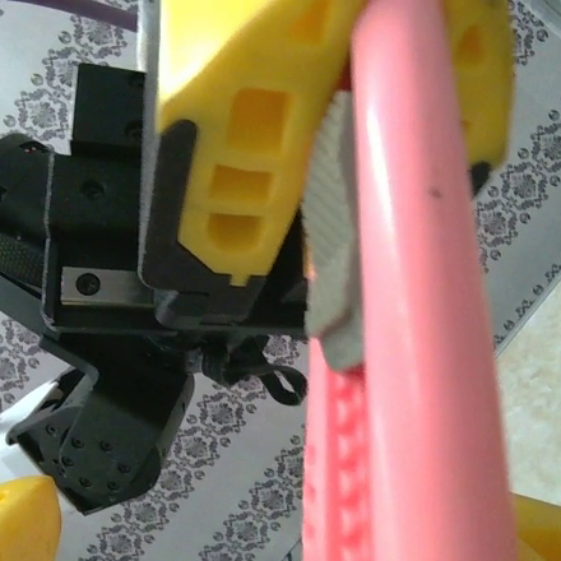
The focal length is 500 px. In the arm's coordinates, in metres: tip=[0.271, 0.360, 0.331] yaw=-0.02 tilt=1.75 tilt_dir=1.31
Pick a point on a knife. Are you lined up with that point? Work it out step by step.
Knife: pixel (423, 319)
Where the gripper would land if it went straight down: right of the picture
Gap right in the picture ~ 0.043 m, after correcting for the viewing angle (in raw pixels, the point is left of the landing spot)
Gap up in the picture ~ -0.038 m
Picture right, in the arm's axes = (cos(yaw), sin(yaw)) = (cos(-0.02), sin(-0.02)) = (1.000, -0.020)
Picture up, in the arm's axes = (-sin(yaw), cos(yaw)) = (0.020, 1.000)
Move = gap right * picture right + gap up * picture up = 0.043 * (1.000, -0.020) + (-0.038) * (0.020, 1.000) = (0.042, -0.039) m
Goal = tip + move = (0.271, 0.360) + (0.042, -0.039) = (0.313, 0.321) m
Length of the move = sqrt(0.042**2 + (-0.039)**2) = 0.057 m
Lined up (within 0.02 m)? 0.057 >= 0.02, so no
